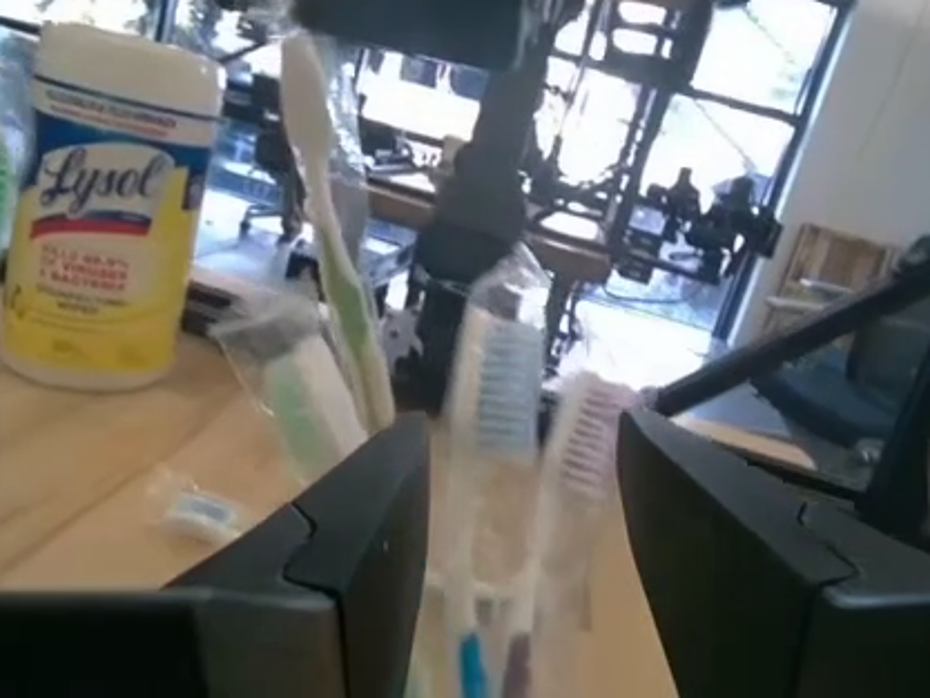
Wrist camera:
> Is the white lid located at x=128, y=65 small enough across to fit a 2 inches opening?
yep
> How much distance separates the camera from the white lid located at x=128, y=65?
40.0 centimetres
